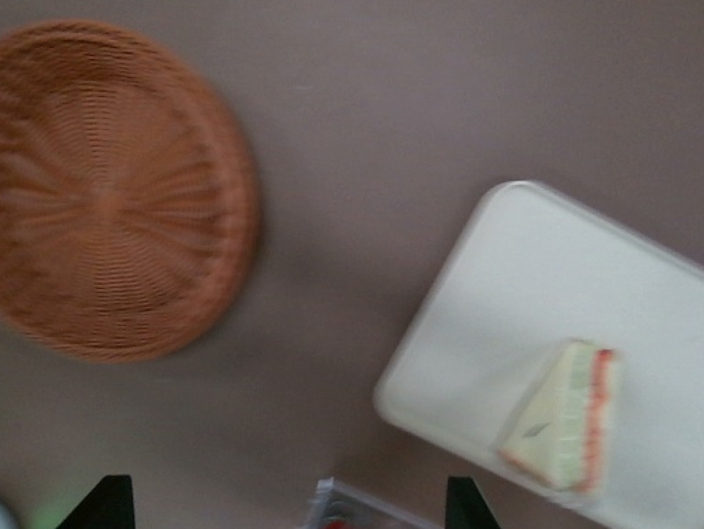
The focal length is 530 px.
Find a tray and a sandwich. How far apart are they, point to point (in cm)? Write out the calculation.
Tray: at (700, 348), depth: about 49.4 cm
Sandwich: at (563, 415), depth: about 46.9 cm
Difference across the image: about 15.1 cm
Depth difference = 49.4 - 46.9 = 2.5 cm
Distance = sqrt(difference across the image^2 + depth difference^2) = sqrt(15.1^2 + 2.5^2) = 15.3 cm
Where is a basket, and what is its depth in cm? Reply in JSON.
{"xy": [91, 188], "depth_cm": 49.9}
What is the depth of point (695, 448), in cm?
52.5
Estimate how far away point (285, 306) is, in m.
0.527
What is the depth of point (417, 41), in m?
0.445
